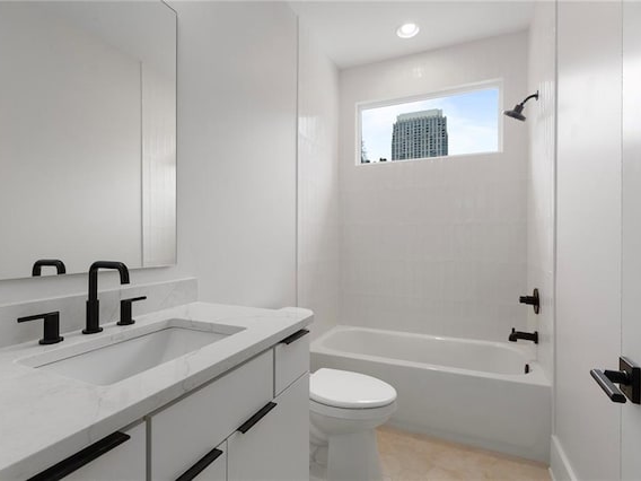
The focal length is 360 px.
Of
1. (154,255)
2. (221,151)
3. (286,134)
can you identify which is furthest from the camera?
(286,134)

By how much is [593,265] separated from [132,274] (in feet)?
5.48

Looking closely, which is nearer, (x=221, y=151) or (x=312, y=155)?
(x=221, y=151)

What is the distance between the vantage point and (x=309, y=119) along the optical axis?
105 inches

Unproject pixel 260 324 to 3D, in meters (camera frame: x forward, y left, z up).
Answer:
(1.13, 0.19, -0.27)

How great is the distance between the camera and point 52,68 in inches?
40.5

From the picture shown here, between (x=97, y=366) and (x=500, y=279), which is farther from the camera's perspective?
(x=500, y=279)

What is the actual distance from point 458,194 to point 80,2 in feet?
8.42

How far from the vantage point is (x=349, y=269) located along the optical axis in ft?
10.6

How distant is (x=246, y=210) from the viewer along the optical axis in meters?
1.93

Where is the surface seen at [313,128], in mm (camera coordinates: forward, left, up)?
(2726, 57, 855)

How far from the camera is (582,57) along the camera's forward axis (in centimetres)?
141

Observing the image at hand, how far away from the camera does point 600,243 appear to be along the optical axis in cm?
124

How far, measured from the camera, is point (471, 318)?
2815 mm

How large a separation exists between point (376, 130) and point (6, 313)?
291cm

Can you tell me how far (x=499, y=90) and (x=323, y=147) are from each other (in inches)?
56.7

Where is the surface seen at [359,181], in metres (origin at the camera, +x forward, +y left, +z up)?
(3.19, -0.35, 0.53)

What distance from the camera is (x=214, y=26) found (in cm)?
168

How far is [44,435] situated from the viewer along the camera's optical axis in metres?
0.50

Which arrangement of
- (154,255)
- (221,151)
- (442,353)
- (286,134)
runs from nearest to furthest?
(154,255), (221,151), (286,134), (442,353)

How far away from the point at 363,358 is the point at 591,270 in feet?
4.76

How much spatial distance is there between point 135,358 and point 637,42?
1.40 metres

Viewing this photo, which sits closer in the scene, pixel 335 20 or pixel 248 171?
pixel 248 171
